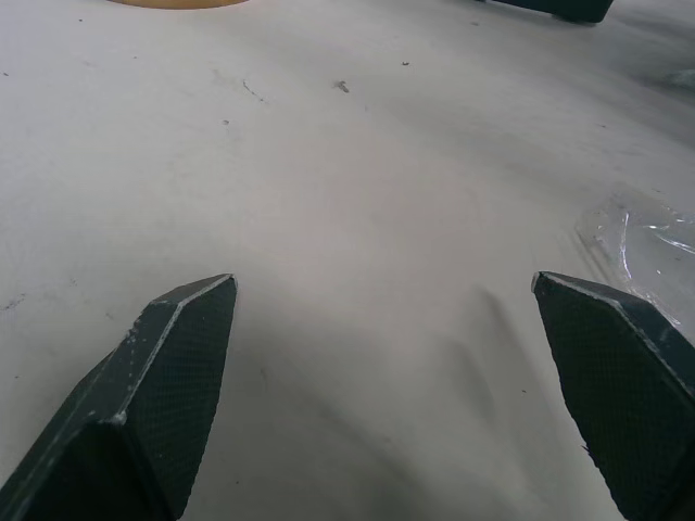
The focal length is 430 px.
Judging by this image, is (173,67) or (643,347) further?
(173,67)

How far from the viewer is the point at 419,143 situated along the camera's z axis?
157mm

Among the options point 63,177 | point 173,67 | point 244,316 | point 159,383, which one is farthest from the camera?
point 173,67

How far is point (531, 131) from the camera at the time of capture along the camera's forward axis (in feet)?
0.56

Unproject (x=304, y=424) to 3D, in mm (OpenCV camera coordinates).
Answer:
(-9, 35, 91)

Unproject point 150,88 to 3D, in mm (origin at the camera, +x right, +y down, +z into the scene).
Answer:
(-73, -65, 159)

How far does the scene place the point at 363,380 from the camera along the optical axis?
99 millimetres

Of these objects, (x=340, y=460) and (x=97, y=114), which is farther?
(x=97, y=114)

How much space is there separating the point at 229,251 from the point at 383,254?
43 millimetres

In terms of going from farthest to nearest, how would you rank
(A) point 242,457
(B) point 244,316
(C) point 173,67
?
(C) point 173,67 → (B) point 244,316 → (A) point 242,457

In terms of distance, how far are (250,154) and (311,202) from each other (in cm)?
2.9

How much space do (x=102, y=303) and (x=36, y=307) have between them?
0.048 ft

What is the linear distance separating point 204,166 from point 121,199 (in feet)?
0.09

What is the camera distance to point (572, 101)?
19.1 centimetres

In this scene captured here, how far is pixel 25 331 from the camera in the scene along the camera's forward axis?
0.10m

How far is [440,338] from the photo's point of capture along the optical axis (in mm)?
108

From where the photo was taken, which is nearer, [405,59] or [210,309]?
[210,309]

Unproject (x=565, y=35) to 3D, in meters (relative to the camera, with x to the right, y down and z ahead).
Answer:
(0.123, -0.127, 0.238)

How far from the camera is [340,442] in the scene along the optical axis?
0.296 ft

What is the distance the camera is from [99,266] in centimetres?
10.9

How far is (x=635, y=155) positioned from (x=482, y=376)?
127 mm

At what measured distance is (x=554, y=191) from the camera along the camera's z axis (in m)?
0.15

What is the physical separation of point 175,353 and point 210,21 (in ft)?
0.61
